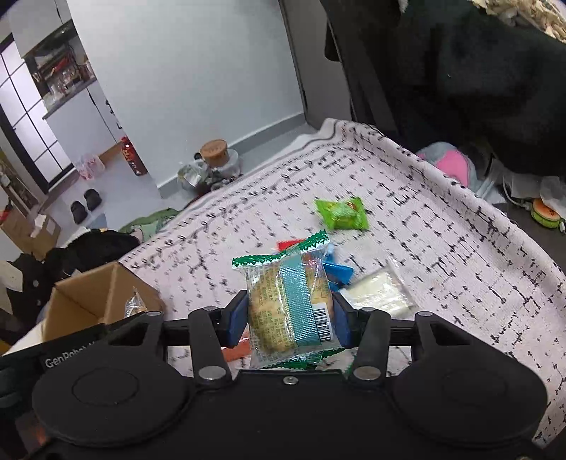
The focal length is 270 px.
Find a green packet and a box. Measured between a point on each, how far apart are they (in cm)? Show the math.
Green packet: at (339, 214), depth ≈ 29.4 cm
Box: at (83, 300), depth ≈ 27.9 cm
Offset across the image ≈ 36.6 cm
Depth offset = 29.4 − 27.9 = 1.5 cm
Distance = √(offset across the image² + depth offset²) = √(36.6² + 1.5²) = 36.6 cm
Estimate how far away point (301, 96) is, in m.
1.334
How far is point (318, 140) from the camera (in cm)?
43.9
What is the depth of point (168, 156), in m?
1.197
